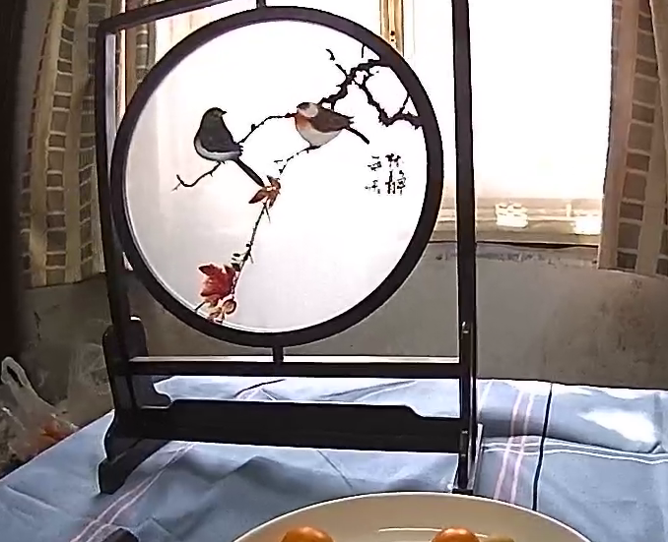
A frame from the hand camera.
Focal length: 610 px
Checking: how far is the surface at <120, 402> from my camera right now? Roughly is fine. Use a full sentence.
The range from the camera to the surface at <120, 402> is 57 centimetres.
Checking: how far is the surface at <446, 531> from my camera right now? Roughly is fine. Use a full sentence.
The range from the camera to the surface at <446, 531> is 35 centimetres.
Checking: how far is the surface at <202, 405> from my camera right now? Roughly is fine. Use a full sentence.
The range from the camera to the surface at <202, 405> is 57 centimetres.
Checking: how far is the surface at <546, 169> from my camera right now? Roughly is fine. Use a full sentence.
The range from the camera to the surface at <546, 169> is 113 centimetres.
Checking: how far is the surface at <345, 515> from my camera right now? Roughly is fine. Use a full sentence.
The range from the camera to the surface at <345, 515> is 40 centimetres.
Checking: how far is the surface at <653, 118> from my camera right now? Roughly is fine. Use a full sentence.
The range from the camera to the surface at <653, 118> is 91 centimetres.
